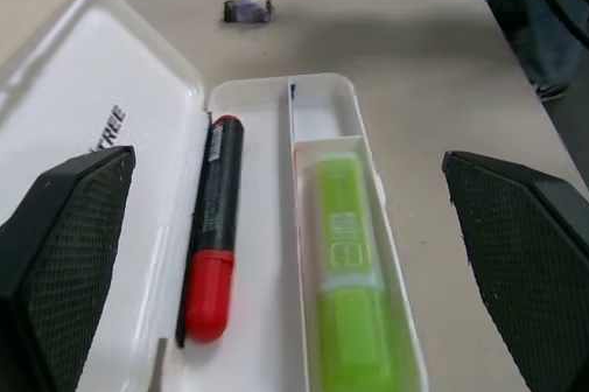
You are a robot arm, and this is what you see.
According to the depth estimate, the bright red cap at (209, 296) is seventeen centimetres from the camera.
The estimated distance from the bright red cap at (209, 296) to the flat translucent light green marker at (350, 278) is five centimetres.
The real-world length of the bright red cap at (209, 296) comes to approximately three centimetres.
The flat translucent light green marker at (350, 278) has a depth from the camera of seventeen centimetres.
